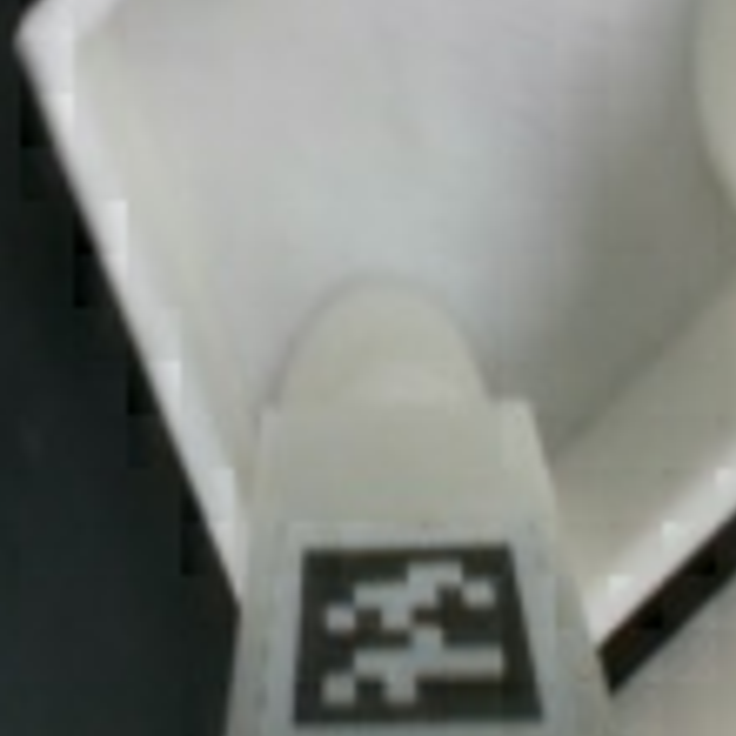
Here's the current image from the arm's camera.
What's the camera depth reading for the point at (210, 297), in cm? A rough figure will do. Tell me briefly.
15 cm from the camera.
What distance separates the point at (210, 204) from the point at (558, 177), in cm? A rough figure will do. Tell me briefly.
Straight line: 5 cm.
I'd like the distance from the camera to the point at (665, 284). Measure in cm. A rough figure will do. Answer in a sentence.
The camera is 15 cm from the point at (665, 284).
